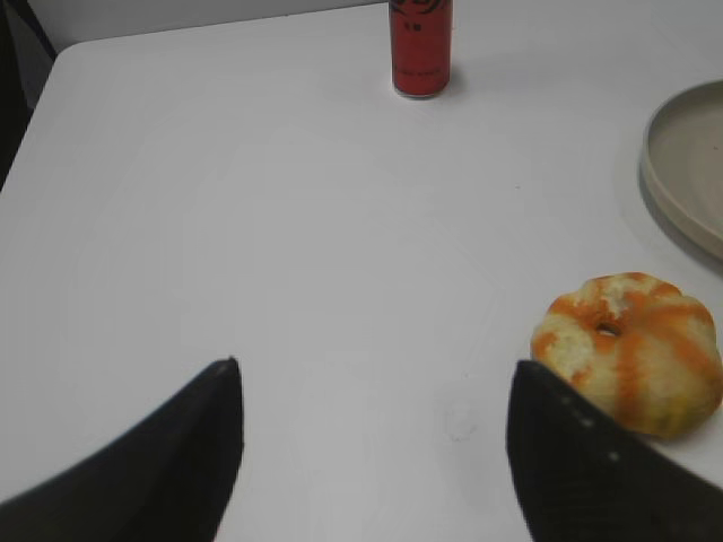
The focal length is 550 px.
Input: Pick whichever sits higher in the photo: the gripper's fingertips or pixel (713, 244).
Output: Pixel (713, 244)
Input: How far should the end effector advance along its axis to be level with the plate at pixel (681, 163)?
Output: 320mm
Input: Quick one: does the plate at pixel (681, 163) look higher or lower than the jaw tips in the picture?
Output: Higher
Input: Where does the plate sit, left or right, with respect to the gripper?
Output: Right
